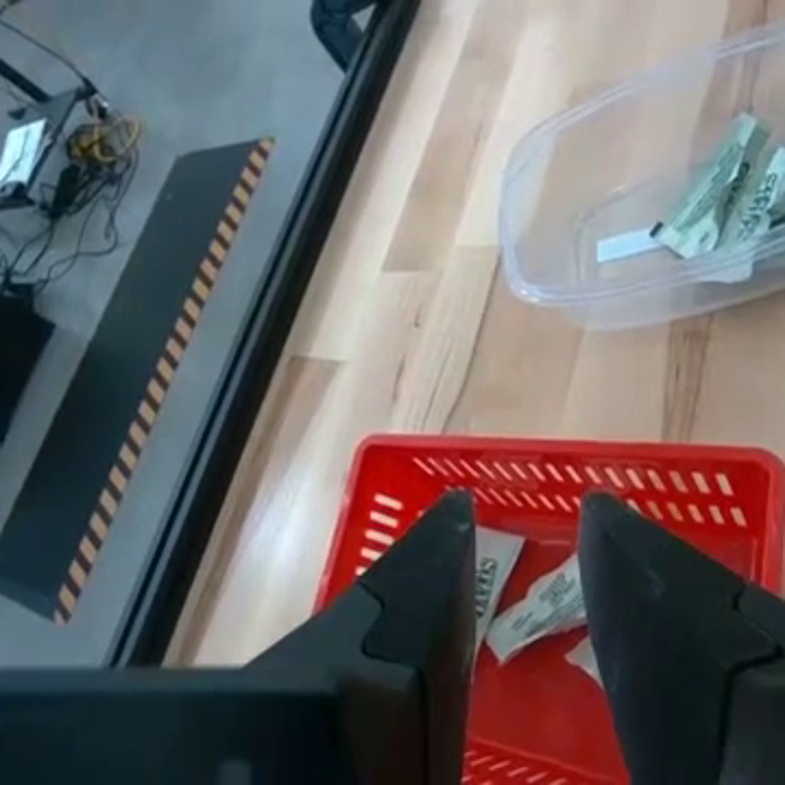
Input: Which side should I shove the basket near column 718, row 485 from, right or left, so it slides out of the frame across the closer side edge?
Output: left
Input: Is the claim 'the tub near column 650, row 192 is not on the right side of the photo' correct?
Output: no
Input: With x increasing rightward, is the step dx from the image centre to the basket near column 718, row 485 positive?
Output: yes
